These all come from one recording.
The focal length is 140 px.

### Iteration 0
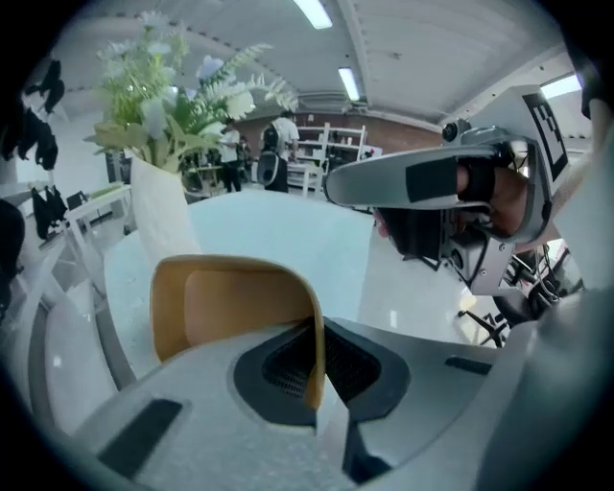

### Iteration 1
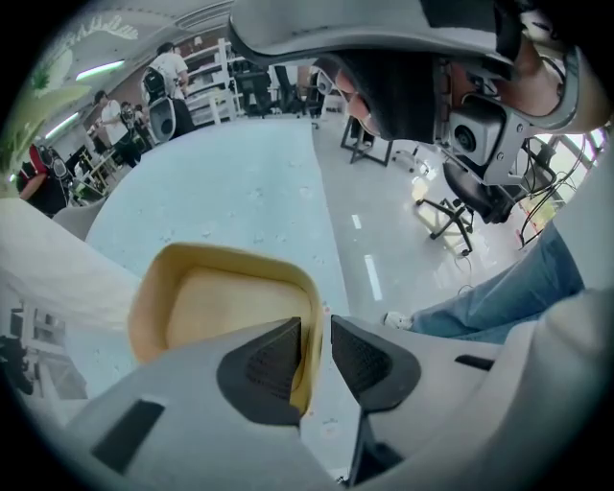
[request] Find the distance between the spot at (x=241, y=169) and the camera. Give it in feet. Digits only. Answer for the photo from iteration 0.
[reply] 9
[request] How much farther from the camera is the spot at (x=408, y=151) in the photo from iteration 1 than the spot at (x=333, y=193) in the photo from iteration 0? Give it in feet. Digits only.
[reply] 5
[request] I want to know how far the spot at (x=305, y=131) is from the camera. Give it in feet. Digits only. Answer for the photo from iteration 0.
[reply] 11
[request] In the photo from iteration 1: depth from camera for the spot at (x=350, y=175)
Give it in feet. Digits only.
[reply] 4
